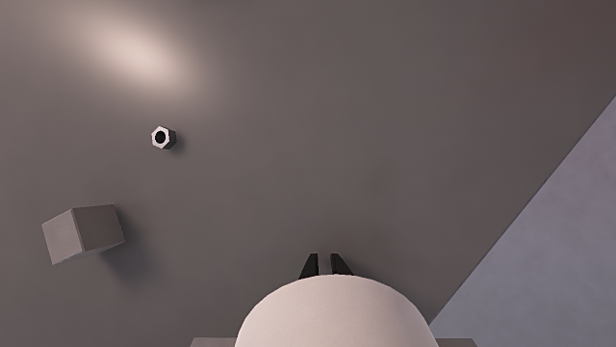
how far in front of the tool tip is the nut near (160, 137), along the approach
5.8 centimeters

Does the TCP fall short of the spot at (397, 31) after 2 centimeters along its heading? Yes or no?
yes

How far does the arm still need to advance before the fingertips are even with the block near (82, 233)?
1.9 centimeters

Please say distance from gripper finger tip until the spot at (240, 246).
6.6 centimeters

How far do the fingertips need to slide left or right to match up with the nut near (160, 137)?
13.4 centimeters left

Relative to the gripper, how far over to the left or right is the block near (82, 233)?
18.2 centimeters left

